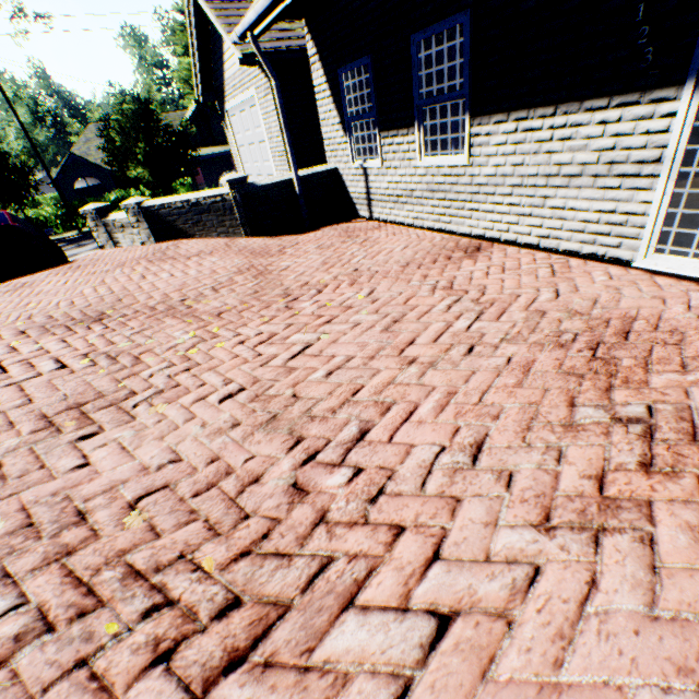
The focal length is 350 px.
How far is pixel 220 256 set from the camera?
20.2ft

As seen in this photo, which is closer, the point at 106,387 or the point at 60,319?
the point at 106,387

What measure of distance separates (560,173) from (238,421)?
4.24 metres

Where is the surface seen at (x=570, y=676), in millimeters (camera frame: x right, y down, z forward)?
(755, 1116, 1192)

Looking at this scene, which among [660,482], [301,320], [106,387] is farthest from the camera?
[301,320]

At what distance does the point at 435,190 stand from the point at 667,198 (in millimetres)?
3012

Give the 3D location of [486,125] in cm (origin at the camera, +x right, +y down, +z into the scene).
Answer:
(172, -282, 439)

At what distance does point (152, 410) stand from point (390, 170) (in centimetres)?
556

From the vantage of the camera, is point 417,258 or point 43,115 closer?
point 417,258

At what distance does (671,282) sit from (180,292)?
568 cm

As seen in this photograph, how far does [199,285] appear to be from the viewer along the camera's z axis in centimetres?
504

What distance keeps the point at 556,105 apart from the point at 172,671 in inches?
208

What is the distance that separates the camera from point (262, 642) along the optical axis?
139cm

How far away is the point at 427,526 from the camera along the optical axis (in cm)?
169

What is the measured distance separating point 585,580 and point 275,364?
2.47m

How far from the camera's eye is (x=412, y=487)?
1.89 metres

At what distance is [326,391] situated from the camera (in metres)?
2.68

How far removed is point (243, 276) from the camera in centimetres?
516

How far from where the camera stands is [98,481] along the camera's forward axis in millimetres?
2186

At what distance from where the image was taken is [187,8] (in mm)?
9695

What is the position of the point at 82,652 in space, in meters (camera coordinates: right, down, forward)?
(-1.10, 1.24, 1.43)

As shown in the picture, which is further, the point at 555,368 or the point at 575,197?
the point at 575,197

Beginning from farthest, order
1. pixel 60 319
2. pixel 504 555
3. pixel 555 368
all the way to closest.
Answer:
pixel 60 319, pixel 555 368, pixel 504 555
